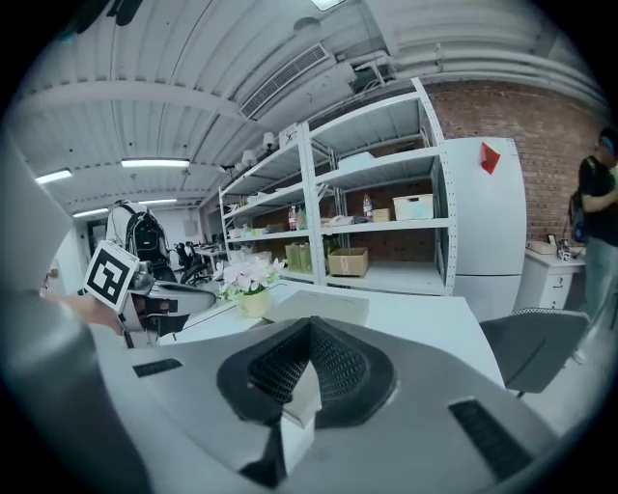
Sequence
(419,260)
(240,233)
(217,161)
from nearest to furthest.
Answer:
(419,260)
(240,233)
(217,161)

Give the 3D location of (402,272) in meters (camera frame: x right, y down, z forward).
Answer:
(0.751, 0.212, 1.067)

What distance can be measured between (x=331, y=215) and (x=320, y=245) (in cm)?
69.3

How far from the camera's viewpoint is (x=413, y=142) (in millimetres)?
1074

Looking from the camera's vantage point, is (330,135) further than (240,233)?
No

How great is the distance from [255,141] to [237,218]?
1.566 meters

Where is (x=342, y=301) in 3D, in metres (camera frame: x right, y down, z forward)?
(0.092, 0.156, 0.395)

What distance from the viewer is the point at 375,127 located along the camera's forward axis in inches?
39.08

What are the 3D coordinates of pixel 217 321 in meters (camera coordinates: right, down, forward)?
(-0.306, 0.251, 0.410)

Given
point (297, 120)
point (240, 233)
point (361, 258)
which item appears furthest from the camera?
point (240, 233)

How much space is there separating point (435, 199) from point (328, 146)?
113.8 cm

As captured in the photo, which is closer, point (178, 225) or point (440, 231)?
point (440, 231)

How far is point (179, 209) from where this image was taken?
187.64 inches

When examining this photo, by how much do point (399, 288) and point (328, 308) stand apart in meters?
0.740

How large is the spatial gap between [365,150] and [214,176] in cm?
402.0

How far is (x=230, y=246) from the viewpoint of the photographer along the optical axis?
272.0cm

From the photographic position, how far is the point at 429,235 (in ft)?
3.844

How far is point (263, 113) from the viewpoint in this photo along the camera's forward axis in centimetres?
145.2

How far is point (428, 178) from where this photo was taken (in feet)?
3.471

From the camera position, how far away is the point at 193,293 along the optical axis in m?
0.183

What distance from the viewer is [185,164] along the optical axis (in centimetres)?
184.4

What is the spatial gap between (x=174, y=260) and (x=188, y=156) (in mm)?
4201

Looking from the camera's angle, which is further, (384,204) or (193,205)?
(193,205)
